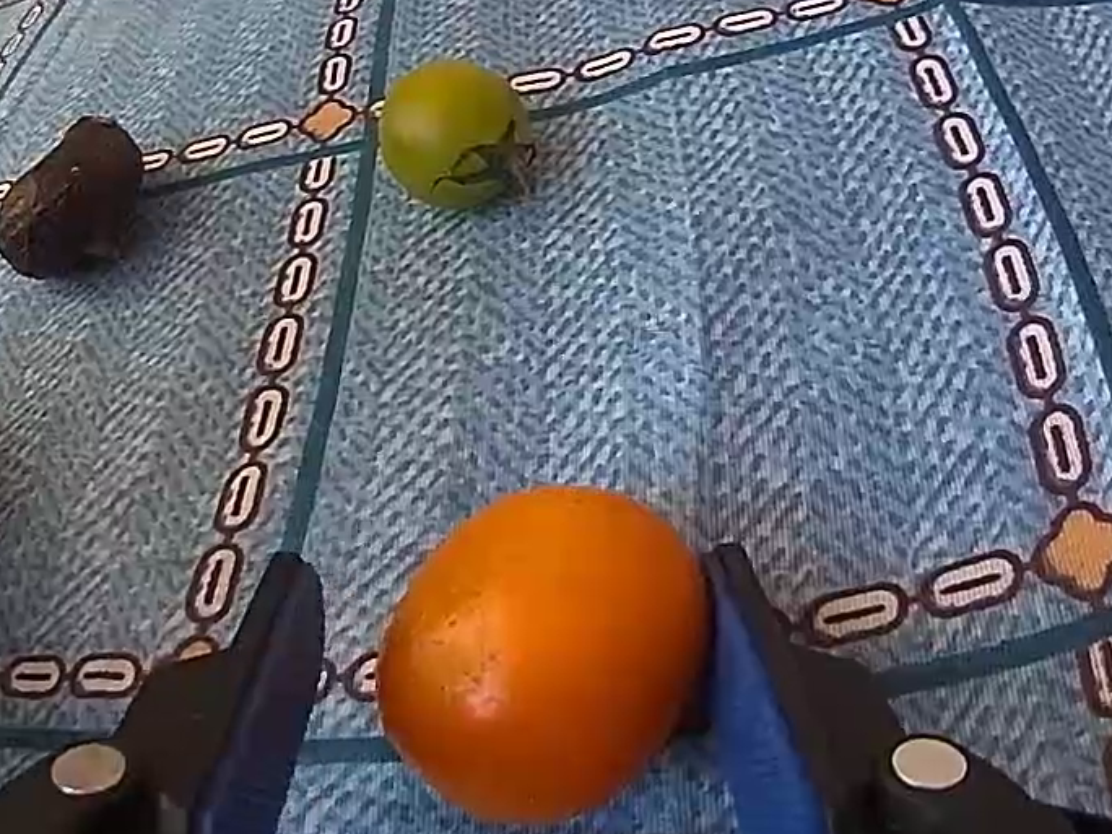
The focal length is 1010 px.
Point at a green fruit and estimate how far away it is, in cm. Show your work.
Location: (454, 130)
Endpoints: (379, 134), (530, 134)
Apparent span = 530 − 379 = 151 px
Physical span ≈ 2.8 cm
Distance from the camera = focal length × physical span ÷ apparent span = 1010 × 2.8 ÷ 151 = 18.7 cm
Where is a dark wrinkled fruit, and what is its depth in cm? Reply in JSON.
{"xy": [67, 220], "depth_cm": 19.1}
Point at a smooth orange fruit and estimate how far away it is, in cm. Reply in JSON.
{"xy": [545, 638], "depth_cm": 9.9}
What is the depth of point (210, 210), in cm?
21.1
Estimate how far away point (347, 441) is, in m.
0.160
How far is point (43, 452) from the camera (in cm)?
17.4
